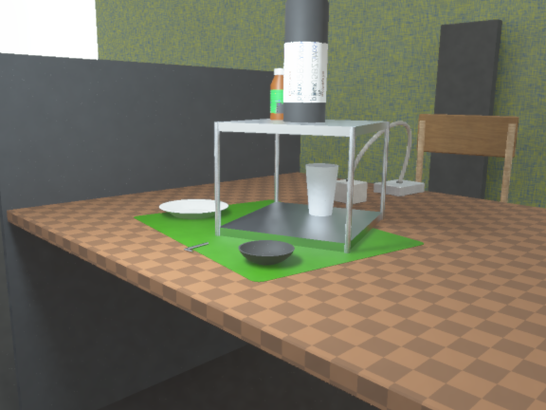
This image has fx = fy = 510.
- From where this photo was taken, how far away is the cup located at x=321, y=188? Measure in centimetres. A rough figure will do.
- 112 centimetres
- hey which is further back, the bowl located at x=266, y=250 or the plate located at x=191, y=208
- the plate
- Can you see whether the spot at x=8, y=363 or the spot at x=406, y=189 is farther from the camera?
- the spot at x=8, y=363
